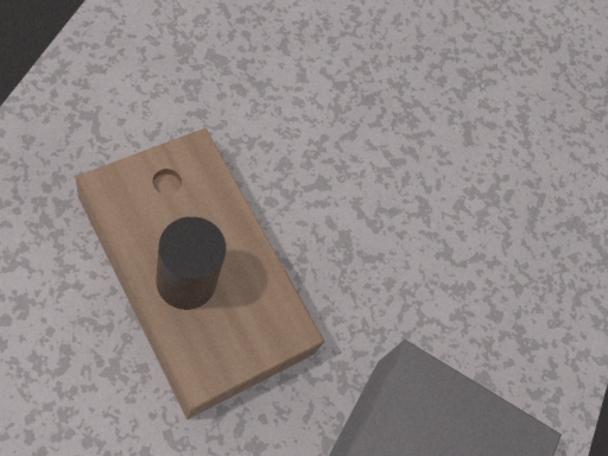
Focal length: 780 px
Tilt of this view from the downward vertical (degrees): 26
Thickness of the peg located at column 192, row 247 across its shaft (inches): 0.8
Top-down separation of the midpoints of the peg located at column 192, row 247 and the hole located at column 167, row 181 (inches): 1.5
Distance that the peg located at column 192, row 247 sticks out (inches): 1.2
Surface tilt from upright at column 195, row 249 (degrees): 90
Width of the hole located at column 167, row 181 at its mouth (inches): 0.4
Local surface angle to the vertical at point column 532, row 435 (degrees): 90
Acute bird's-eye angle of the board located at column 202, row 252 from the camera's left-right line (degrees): 61
